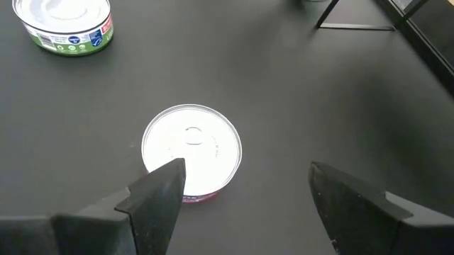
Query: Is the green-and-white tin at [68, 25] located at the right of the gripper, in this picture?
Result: No.
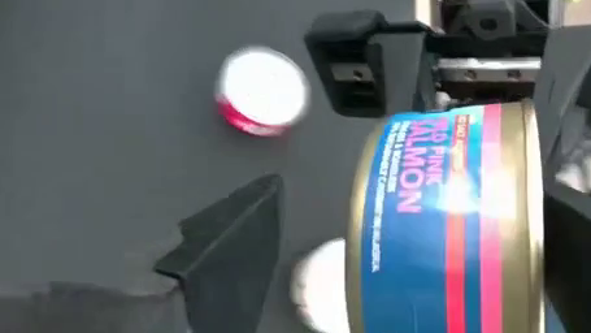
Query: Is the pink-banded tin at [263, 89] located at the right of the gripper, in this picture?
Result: No.
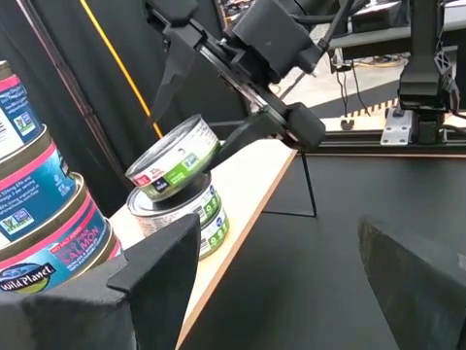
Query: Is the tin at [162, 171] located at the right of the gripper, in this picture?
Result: No.
